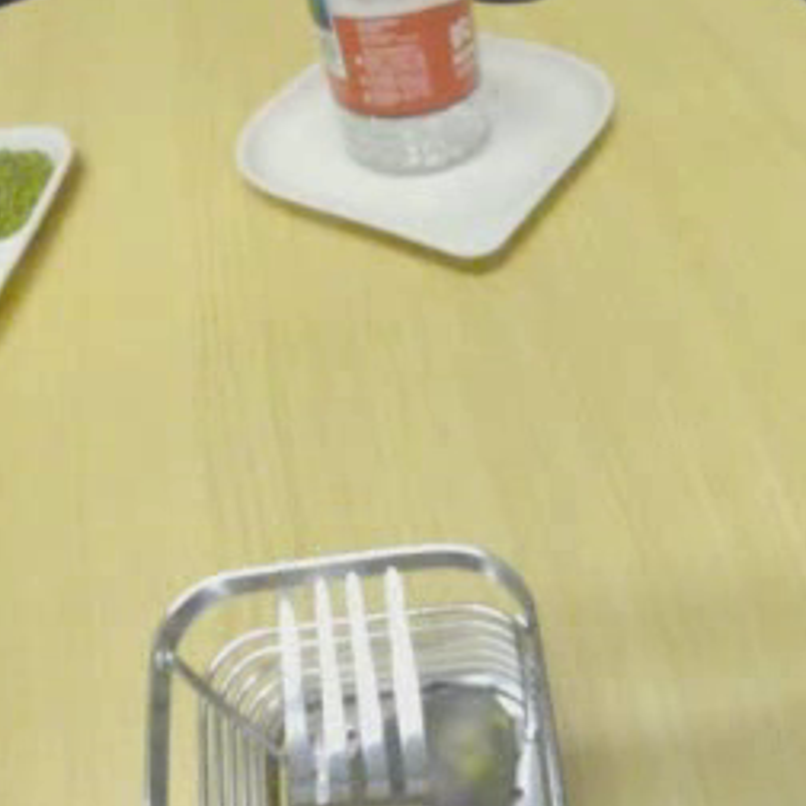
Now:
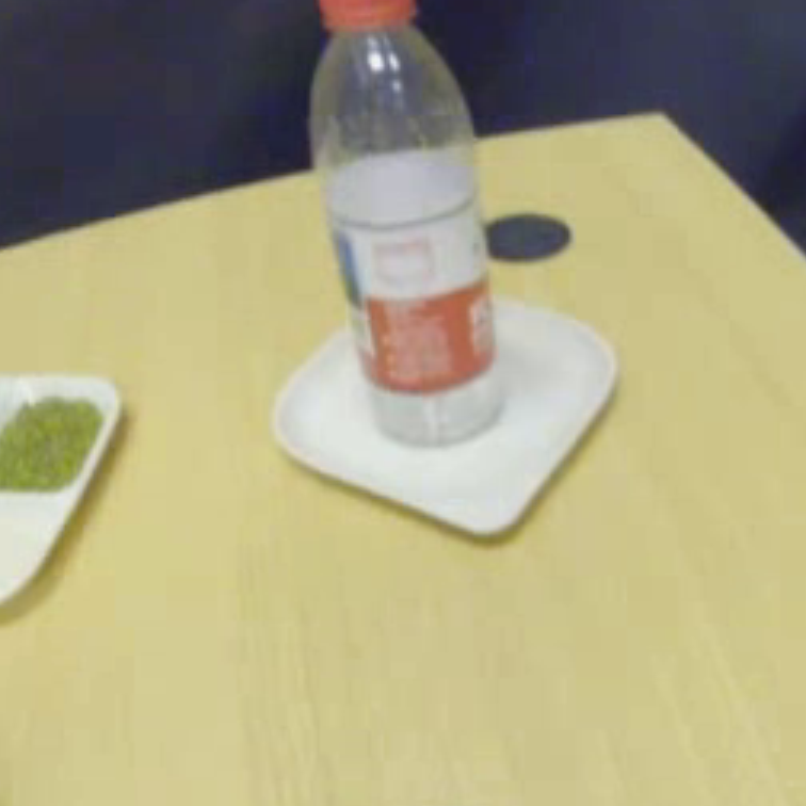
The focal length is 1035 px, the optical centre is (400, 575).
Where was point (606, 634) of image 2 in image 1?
[604, 364]
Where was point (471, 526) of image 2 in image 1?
[454, 251]
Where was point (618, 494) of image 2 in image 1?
[615, 222]
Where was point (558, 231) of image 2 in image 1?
out of view
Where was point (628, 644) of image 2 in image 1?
[629, 374]
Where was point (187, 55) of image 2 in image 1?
out of view
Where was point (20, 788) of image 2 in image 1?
out of view
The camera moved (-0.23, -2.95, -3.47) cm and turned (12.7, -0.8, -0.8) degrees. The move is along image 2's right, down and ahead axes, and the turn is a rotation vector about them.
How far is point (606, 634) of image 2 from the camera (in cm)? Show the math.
In image 1: (604, 364)
Lens distortion: too large to triangulate
Estimated depth ≈ 37.3 cm
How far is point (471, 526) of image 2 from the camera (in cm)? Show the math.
In image 1: (454, 251)
Lens distortion: too large to triangulate
Estimated depth ≈ 40.8 cm
